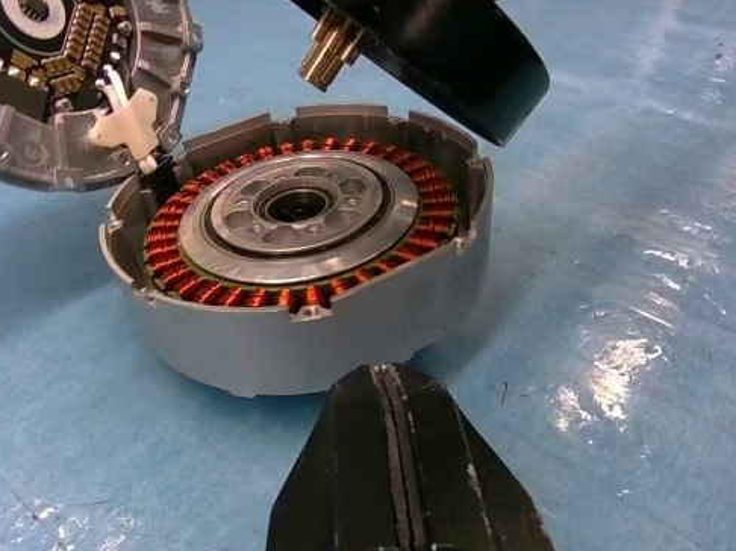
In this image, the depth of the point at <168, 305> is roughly 11.8 cm.
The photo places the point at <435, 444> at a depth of 7.4 cm.
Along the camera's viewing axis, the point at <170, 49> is 16.1 cm out.
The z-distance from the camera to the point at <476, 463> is 7.2 cm.
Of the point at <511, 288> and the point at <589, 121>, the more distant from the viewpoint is the point at <589, 121>.
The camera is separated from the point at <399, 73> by 12.7 cm.
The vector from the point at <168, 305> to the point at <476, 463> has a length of 7.2 cm.
